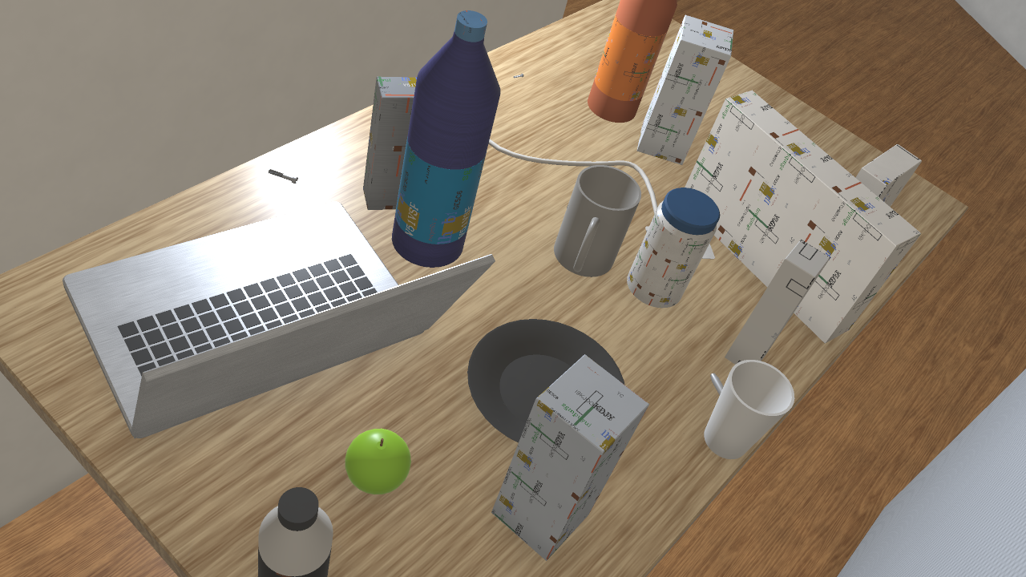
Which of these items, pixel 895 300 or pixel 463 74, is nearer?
pixel 463 74

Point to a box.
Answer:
[567,454]

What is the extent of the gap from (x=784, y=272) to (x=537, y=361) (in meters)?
0.283

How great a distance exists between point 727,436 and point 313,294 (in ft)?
1.545

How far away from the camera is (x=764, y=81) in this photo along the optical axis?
1536 millimetres

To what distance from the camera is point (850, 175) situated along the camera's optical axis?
1.097 m

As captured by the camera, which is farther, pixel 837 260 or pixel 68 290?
pixel 837 260

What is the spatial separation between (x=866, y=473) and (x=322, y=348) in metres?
1.375

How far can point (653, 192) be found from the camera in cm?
127.0

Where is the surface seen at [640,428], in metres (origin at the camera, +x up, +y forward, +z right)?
(-0.152, 1.006, 0.139)

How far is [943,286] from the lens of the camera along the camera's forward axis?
2.316 meters

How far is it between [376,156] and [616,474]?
0.453 metres

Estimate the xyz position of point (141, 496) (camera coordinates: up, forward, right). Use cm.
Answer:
(-18.8, 83.8, -33.6)

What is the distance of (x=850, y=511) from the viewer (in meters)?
1.798

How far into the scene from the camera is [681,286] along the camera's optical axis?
110.5 cm

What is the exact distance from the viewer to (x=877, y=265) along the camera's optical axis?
1053 mm

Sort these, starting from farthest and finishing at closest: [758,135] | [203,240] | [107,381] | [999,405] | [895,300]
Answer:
[895,300], [999,405], [758,135], [203,240], [107,381]

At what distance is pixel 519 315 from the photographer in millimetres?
1078
